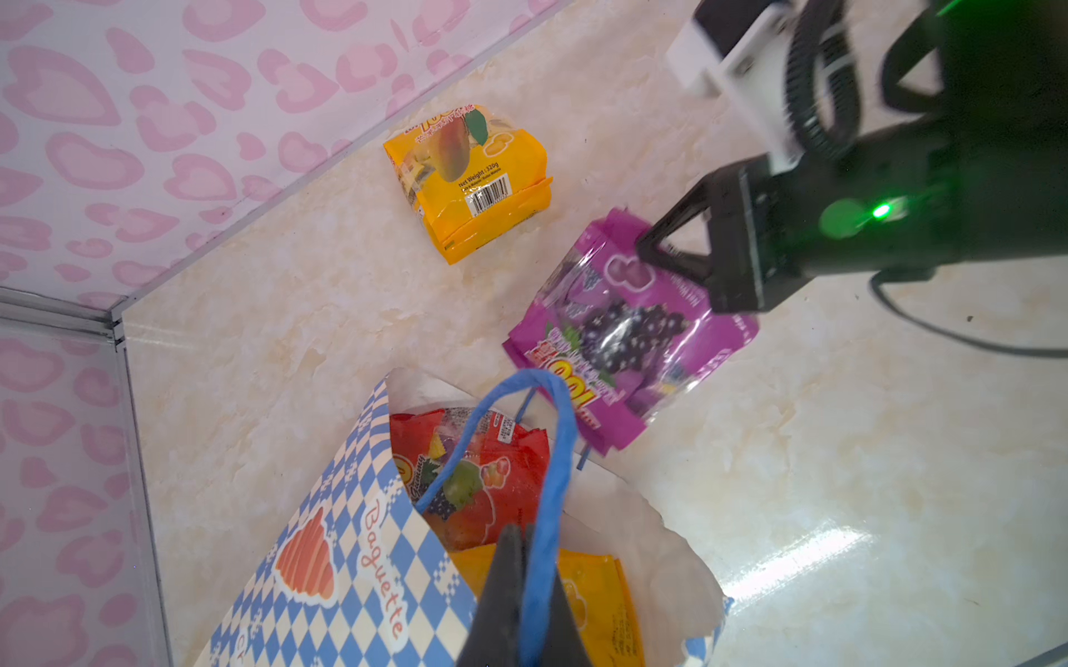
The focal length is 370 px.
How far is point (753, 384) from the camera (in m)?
0.34
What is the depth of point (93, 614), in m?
0.44
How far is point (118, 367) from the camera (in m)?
0.57
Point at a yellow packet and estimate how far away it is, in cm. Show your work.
Pixel: (469, 165)
Opposite edges: (412, 207), (532, 136)
Span in pixels = sqrt((532 - 412)^2 + (207 - 136)^2) = 139 px
Real span: about 13.5 cm
Depth = focal length * real span / span in pixels = 370 * 13.5 / 139 = 35.9 cm
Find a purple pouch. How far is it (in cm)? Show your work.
Pixel: (621, 327)
Opposite edges: (561, 262), (682, 392)
Span in pixels = sqrt((682 - 561)^2 + (392 - 262)^2) = 178 px
Real span: about 13.0 cm
Depth = focal length * real span / span in pixels = 370 * 13.0 / 178 = 27.0 cm
